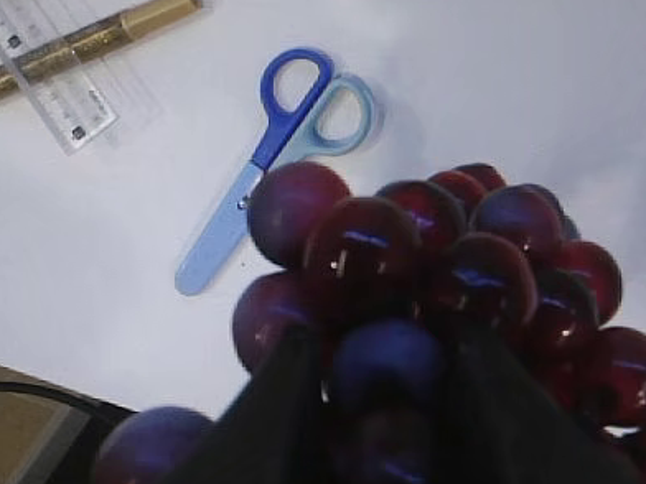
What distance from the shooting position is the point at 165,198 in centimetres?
37.6

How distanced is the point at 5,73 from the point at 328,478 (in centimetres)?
32.5

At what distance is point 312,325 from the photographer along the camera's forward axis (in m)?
0.123

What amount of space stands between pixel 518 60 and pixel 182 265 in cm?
17.5

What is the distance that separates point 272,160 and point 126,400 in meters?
0.134

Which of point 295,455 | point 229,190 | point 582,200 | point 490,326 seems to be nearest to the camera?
point 295,455

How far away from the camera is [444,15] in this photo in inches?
13.06

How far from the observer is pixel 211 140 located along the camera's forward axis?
366 millimetres

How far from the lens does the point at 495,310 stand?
116 mm

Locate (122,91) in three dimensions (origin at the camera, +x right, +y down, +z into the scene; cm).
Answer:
(-9.1, -6.9, 37.5)

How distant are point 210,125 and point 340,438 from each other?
10.77 inches

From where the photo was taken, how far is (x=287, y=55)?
1.148 ft

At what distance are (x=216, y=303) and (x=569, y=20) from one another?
0.649 feet

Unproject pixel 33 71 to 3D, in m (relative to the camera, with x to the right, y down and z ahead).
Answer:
(-0.130, -0.078, 0.375)

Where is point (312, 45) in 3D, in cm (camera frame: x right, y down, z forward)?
(-0.5, -8.6, 34.9)

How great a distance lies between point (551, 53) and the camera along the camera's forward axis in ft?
1.056

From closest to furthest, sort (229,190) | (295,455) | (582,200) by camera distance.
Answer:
(295,455), (582,200), (229,190)

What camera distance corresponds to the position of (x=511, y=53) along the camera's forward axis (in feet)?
1.070

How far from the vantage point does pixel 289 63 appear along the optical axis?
35.2 centimetres

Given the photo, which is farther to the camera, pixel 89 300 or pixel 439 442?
pixel 89 300

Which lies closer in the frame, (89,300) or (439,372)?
(439,372)

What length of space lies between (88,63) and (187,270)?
4.15 inches

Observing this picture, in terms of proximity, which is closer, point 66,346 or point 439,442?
point 439,442
